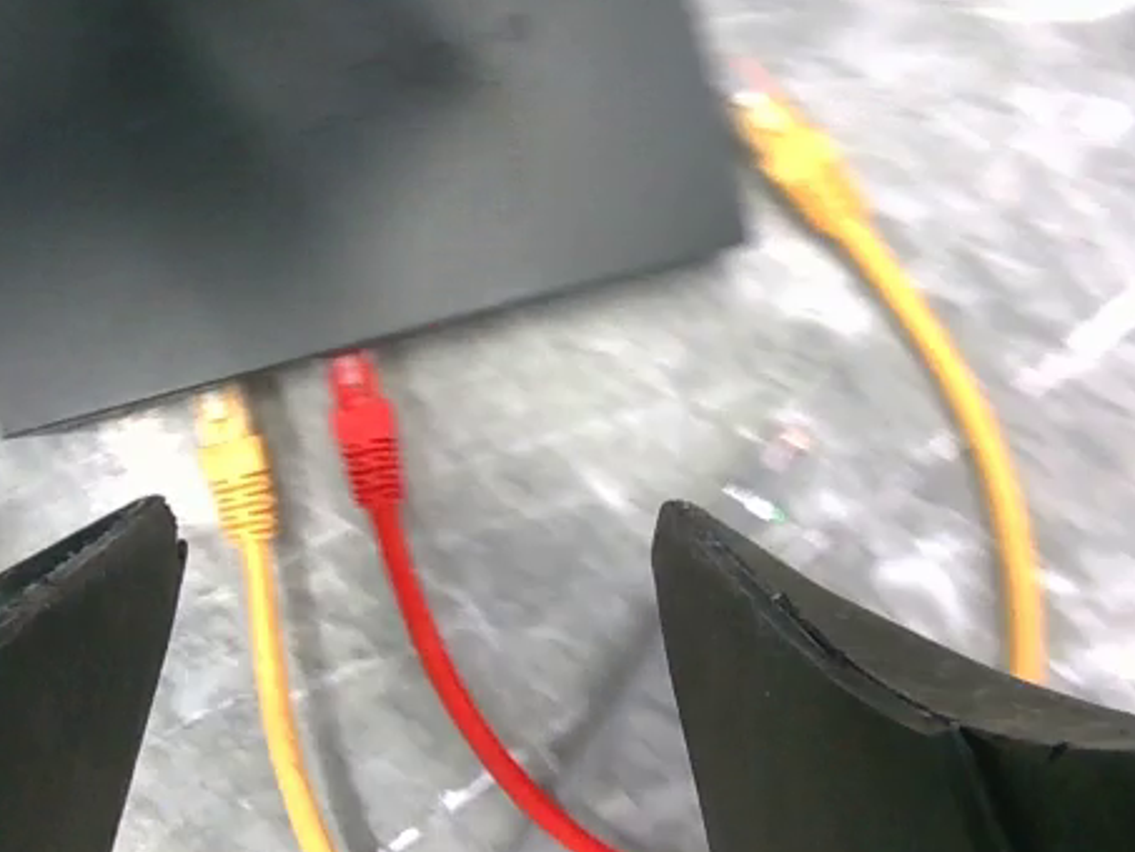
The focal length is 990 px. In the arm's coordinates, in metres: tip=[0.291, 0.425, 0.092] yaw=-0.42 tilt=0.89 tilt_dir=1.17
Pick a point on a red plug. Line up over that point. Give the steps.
Red plug: at (364, 414)
Where the gripper would land: (432, 489)
Offset right in the picture ≈ -0.013 m
Offset up in the picture ≈ 0.016 m
Picture right, in the arm's axes = (cos(yaw), sin(yaw)) = (cos(-0.42), sin(-0.42)) = (0.913, -0.408)
Picture up, in the arm's axes = (-sin(yaw), cos(yaw)) = (0.408, 0.913)
Move = offset right · picture right + offset up · picture up = -0.013 · (0.913, -0.408) + 0.016 · (0.408, 0.913) = (-0.005, 0.020) m
Target = tip + move = (0.291, 0.425) + (-0.005, 0.020) = (0.286, 0.445) m
Distance to move = √((-0.005)² + 0.020²) = 0.021 m
Lined up before the move (within 0.02 m)? 0.021 ≥ 0.02, so no
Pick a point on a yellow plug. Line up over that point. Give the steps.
Yellow plug: at (236, 464)
Where the gripper would land: (432, 489)
Offset right in the picture ≈ -0.040 m
Offset up in the picture ≈ 0.006 m
Picture right, in the arm's axes = (cos(yaw), sin(yaw)) = (cos(-0.42), sin(-0.42)) = (0.913, -0.408)
Picture up, in the arm's axes = (-sin(yaw), cos(yaw)) = (0.408, 0.913)
Move = offset right · picture right + offset up · picture up = -0.040 · (0.913, -0.408) + 0.006 · (0.408, 0.913) = (-0.034, 0.022) m
Target = tip + move = (0.291, 0.425) + (-0.034, 0.022) = (0.257, 0.447) m
Distance to move = √((-0.034)² + 0.022²) = 0.040 m
Lined up before the move (within 0.02 m)? 0.040 ≥ 0.02, so no
